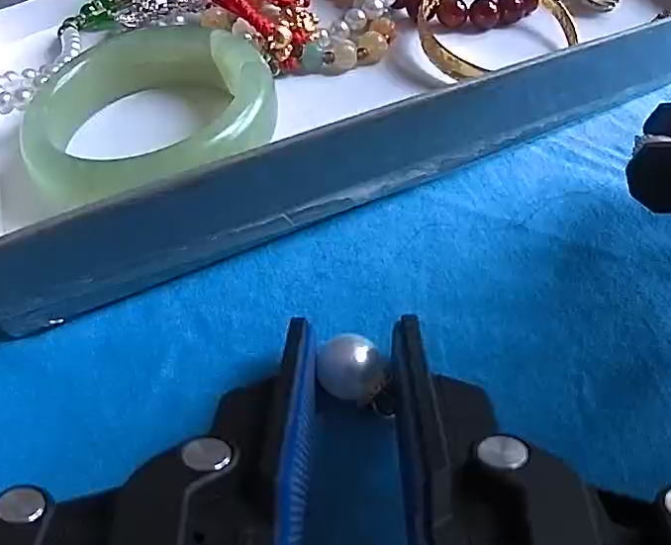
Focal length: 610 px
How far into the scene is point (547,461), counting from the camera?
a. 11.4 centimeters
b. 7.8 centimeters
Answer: b
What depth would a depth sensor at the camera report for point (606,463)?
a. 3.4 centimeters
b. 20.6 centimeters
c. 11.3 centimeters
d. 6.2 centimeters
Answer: c
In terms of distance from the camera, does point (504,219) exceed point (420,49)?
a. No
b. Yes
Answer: a
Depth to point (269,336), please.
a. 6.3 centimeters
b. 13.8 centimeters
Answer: b
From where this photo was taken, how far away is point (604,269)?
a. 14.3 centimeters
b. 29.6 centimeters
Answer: a
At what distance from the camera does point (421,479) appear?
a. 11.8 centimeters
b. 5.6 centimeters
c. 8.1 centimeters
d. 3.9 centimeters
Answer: c
